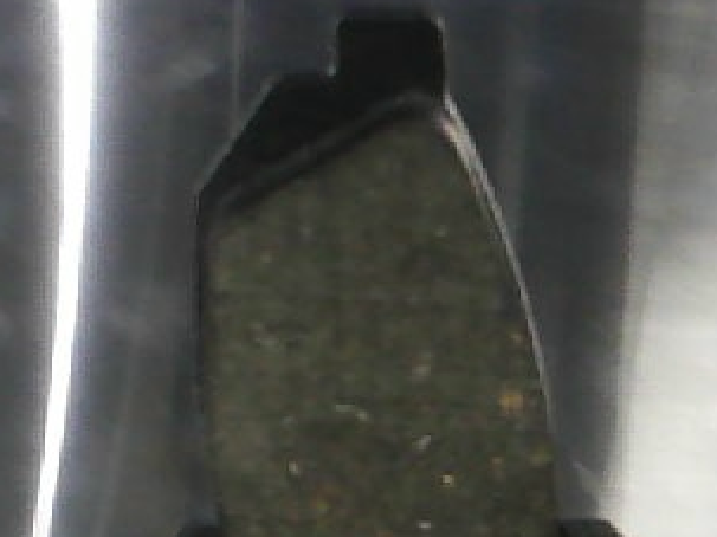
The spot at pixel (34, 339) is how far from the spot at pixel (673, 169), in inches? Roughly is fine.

4 inches.

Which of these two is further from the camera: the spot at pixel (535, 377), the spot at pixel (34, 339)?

The spot at pixel (34, 339).

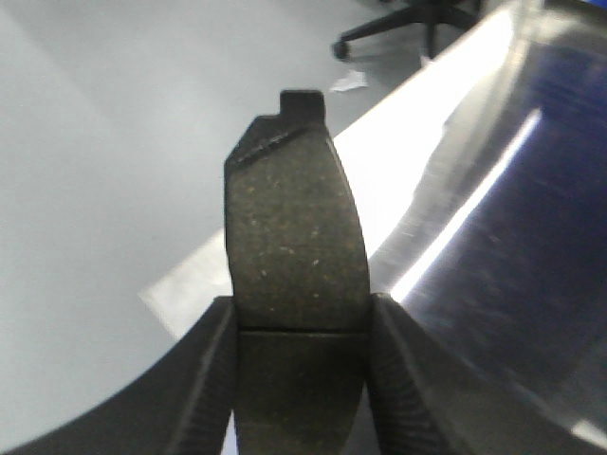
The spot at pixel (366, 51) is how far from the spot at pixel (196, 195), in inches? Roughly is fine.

31 inches.

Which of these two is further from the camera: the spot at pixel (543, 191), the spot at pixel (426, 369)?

The spot at pixel (543, 191).

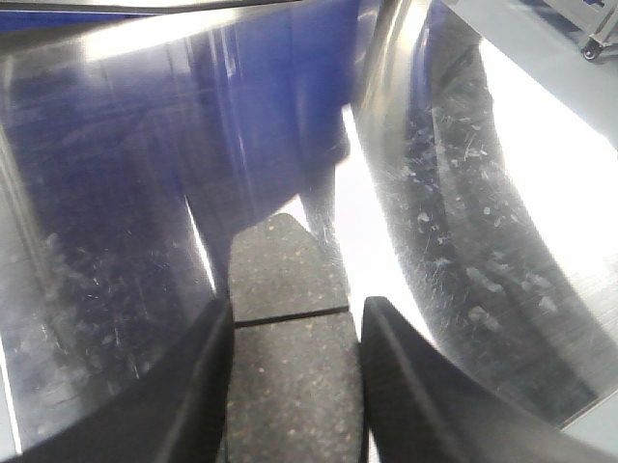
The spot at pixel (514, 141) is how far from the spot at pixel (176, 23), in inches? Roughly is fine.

15 inches.

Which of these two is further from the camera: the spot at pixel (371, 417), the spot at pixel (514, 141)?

The spot at pixel (514, 141).

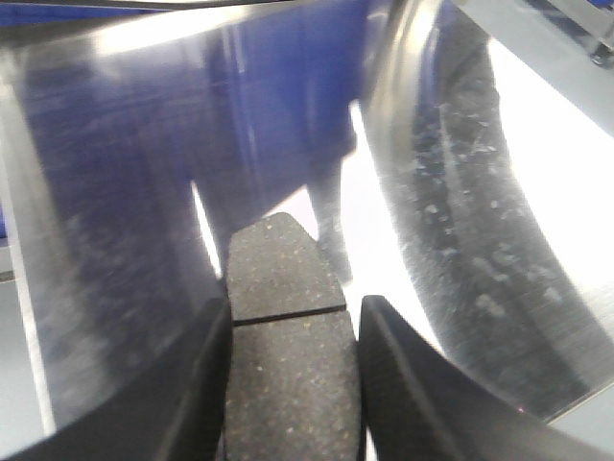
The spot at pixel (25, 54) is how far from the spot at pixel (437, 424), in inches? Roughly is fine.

20 inches.

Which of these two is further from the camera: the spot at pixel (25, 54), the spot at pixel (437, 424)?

The spot at pixel (25, 54).

